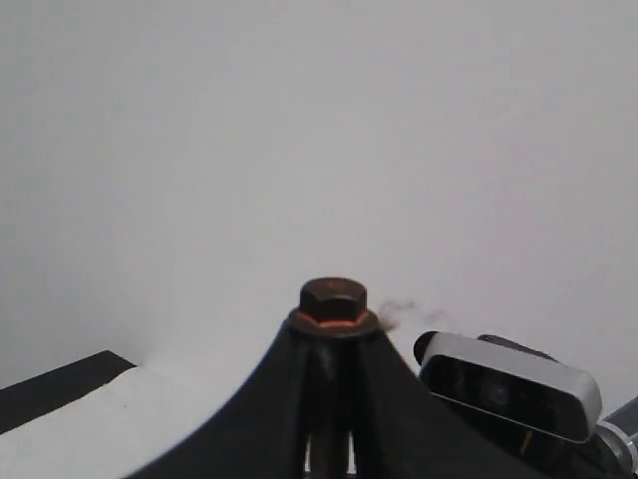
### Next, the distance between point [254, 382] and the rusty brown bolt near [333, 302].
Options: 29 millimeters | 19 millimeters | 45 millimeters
29 millimeters

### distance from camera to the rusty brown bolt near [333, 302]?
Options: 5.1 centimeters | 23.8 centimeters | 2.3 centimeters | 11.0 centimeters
11.0 centimeters

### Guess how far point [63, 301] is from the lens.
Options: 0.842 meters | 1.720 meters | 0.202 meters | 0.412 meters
0.842 meters

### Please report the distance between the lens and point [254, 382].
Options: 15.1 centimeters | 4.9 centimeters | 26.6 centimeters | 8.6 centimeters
8.6 centimeters

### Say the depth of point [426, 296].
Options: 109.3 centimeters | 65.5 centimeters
65.5 centimeters

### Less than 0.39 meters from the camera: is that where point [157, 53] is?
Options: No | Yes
No

